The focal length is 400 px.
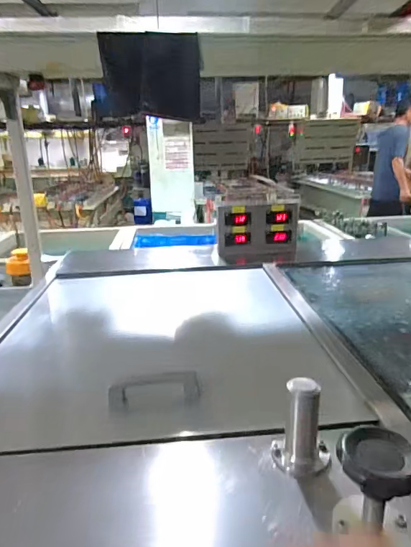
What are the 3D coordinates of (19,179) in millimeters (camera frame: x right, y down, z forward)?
(-605, -306, 1298)

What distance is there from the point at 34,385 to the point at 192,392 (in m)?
0.29

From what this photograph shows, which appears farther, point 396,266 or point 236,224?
point 236,224

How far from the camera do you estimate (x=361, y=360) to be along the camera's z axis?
73.9cm

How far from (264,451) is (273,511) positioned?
6.8 centimetres

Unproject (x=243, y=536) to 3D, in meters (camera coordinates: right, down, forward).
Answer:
(0.048, 0.332, 0.502)

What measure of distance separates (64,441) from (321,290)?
76.4 centimetres

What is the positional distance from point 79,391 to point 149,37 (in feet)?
3.18

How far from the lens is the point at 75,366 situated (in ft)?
2.64

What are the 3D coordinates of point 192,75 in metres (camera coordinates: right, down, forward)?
(-0.039, -0.578, 1.163)

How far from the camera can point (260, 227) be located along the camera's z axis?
148.9 centimetres

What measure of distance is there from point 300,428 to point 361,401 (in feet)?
0.62

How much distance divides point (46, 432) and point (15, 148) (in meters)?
0.96

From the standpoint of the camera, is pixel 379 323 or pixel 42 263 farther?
pixel 42 263

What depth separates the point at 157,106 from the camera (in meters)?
1.21

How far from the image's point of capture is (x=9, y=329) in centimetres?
93.1

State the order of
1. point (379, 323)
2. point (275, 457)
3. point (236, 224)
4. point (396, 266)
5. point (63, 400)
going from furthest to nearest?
point (236, 224), point (396, 266), point (379, 323), point (63, 400), point (275, 457)

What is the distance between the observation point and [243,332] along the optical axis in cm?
85.0

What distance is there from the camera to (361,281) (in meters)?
1.20

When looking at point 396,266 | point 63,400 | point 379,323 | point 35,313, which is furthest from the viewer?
point 396,266

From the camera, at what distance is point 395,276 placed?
123.5cm

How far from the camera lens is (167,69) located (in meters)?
1.17

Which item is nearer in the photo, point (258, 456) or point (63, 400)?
point (258, 456)
